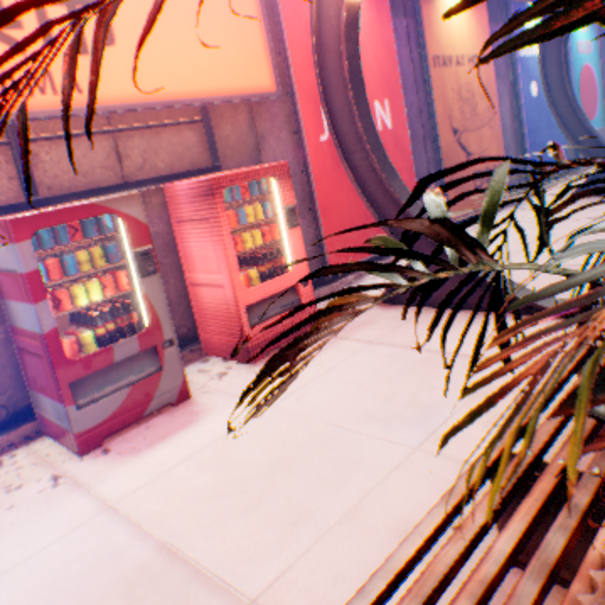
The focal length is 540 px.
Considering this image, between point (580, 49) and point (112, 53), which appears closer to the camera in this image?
point (112, 53)

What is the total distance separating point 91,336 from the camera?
4.76 metres

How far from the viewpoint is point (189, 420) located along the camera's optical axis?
496cm

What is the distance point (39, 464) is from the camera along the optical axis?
4751mm

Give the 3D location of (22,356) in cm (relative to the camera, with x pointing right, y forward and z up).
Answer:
(-253, 506, -46)

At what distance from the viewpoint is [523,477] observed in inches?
94.0

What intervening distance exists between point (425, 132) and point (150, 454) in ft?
25.4

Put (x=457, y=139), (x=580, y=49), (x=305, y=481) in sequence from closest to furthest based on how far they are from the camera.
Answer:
(x=305, y=481) → (x=457, y=139) → (x=580, y=49)

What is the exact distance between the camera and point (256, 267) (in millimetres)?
6104

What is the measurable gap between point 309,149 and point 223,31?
199 cm

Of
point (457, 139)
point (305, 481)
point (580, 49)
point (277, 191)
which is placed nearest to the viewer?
point (305, 481)

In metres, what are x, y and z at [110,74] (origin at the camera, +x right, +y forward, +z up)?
(-1.95, 5.36, 2.33)

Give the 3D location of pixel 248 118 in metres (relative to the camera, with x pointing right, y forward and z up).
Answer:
(-0.71, 6.95, 2.46)

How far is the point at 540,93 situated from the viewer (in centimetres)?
1298

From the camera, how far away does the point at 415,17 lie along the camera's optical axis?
937 centimetres

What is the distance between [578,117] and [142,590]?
38.1 feet

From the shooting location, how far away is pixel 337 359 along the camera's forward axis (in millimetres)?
5582

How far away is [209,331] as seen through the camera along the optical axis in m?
6.32

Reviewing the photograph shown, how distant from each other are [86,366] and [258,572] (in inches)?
96.2

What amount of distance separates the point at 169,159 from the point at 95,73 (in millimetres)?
5315

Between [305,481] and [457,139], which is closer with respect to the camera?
[305,481]

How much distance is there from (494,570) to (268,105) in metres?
6.50

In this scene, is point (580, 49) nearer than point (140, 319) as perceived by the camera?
No
